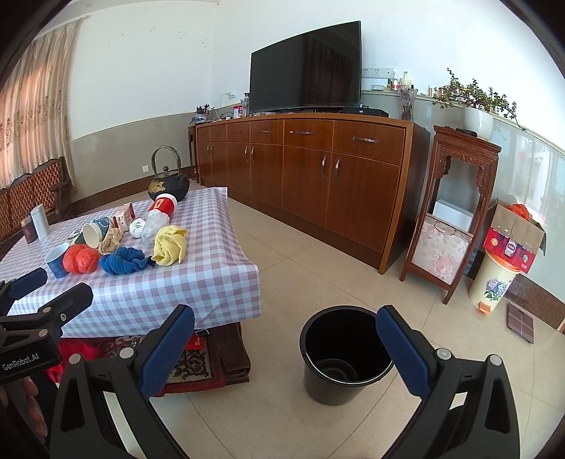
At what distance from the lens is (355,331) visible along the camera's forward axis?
0.580m

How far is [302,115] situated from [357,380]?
1288 millimetres

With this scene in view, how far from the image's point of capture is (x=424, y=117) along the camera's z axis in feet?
2.973

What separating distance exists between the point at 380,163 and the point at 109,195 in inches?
119.18

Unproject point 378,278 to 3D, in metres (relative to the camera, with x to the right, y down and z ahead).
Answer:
(0.483, 0.180, 1.037)

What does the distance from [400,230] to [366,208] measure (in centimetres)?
22.2

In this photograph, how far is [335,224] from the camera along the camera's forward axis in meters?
1.204

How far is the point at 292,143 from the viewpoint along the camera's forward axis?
122.1 cm

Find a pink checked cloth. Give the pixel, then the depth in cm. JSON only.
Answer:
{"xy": [198, 282], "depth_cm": 33.8}

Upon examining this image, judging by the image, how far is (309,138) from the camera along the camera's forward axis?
3.677 feet

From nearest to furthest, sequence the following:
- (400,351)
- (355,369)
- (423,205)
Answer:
(400,351) < (355,369) < (423,205)

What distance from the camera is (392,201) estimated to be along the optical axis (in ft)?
2.954

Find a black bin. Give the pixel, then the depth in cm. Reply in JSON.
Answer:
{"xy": [344, 353], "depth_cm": 62.7}

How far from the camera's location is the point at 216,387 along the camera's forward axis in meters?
0.472

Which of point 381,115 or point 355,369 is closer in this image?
point 355,369

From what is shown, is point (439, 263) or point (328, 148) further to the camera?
point (328, 148)

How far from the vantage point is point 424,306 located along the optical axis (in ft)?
2.762

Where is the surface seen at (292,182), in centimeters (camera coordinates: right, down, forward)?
(4.5, -38.9, 135.0)

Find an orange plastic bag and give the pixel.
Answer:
(80, 259)

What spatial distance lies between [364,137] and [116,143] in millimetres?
2817
